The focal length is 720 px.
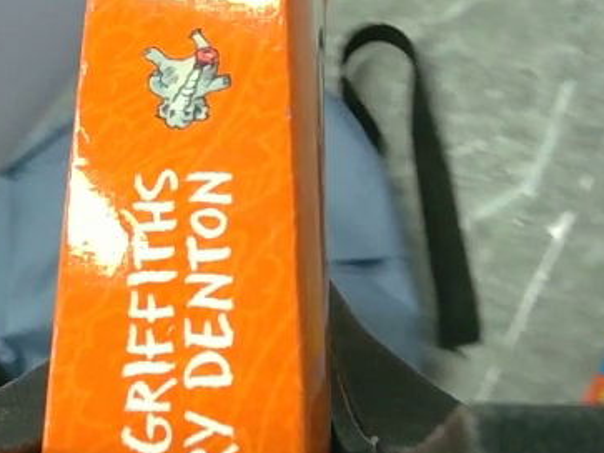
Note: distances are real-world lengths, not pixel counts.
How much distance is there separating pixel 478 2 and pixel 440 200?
19.6cm

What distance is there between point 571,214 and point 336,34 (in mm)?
273

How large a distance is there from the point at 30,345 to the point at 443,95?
0.352m

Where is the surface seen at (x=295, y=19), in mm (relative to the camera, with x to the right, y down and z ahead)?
(-1, -23, 79)

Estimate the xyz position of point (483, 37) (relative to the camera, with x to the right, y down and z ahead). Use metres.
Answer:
(0.144, -0.151, 0.577)

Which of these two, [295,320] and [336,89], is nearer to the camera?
[295,320]

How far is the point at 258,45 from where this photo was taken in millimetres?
76

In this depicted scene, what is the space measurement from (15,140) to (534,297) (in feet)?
1.880

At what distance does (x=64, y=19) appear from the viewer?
773mm

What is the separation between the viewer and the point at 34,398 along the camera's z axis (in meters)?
0.080

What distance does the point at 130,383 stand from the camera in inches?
2.56

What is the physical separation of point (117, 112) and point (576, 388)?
1.309 ft

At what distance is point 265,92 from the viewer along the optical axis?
2.92 inches

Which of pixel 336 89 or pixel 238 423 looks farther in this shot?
pixel 336 89

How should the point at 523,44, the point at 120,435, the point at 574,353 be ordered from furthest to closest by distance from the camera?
the point at 523,44, the point at 574,353, the point at 120,435

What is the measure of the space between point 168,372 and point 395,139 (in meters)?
0.505

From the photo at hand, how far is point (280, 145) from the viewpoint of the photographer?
0.072 meters

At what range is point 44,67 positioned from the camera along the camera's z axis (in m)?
0.773

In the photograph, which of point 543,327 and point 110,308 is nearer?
point 110,308

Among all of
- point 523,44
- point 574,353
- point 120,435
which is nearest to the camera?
point 120,435

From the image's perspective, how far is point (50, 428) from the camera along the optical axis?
0.067 meters

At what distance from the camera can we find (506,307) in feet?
1.501

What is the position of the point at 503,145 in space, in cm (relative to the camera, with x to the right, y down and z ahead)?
(14.3, -5.8, 51.9)
